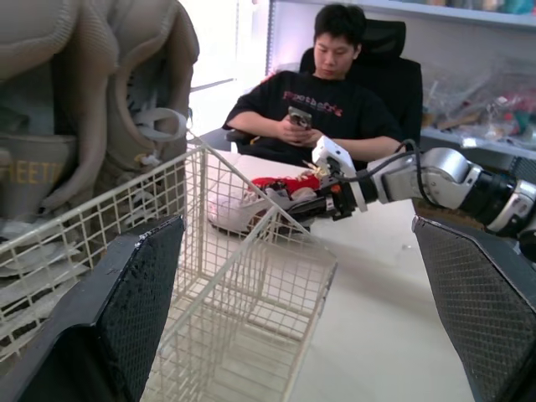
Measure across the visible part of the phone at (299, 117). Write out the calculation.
Real span: about 7.2 cm
Edges: (289, 114), (311, 122)
Span in the image = sqrt((311 - 289)^2 + (122 - 114)^2) = 23 px
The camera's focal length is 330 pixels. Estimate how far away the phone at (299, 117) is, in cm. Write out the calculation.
Distance from the camera = focal length * real span / span in the image = 330 * 7.2 / 23 = 103.3 cm
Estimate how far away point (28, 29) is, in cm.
12.5
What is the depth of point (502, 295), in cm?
6.2
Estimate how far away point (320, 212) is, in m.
0.476
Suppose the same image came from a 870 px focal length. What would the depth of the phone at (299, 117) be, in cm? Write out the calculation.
Distance from the camera = focal length * real span / span in the image = 870 * 7.2 / 23 = 272.3 cm
